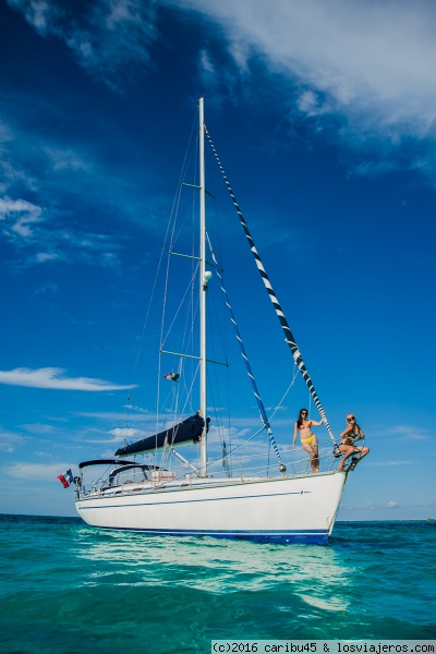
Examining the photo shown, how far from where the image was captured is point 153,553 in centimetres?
1345

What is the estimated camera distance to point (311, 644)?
18.2ft

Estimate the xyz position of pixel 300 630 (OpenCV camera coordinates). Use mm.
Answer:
(1112, 4100, 5961)

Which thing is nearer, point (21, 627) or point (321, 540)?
point (21, 627)

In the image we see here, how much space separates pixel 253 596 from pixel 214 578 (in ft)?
5.91

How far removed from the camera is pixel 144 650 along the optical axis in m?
5.33

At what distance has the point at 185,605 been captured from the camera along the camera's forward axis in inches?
283

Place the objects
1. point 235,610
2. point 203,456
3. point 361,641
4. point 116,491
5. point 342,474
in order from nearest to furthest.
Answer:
point 361,641
point 235,610
point 342,474
point 203,456
point 116,491

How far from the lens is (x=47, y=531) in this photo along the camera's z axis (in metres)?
29.0

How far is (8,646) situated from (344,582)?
651 centimetres

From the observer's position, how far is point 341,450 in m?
14.2

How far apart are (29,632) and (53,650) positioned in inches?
36.0

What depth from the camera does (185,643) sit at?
219 inches

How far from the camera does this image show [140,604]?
285 inches

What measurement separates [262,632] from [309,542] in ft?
30.0

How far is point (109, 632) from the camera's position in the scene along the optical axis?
5.93m

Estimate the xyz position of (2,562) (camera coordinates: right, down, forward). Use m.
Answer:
(-5.88, 6.44, 12.05)

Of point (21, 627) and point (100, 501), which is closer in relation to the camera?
point (21, 627)

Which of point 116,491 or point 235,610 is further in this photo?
point 116,491

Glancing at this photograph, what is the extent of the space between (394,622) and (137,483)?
17966 mm

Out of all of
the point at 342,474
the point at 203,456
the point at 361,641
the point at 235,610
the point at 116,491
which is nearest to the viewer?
the point at 361,641

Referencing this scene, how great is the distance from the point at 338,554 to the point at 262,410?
6.70 meters

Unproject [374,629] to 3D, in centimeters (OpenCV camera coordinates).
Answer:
(216, 417, 608)
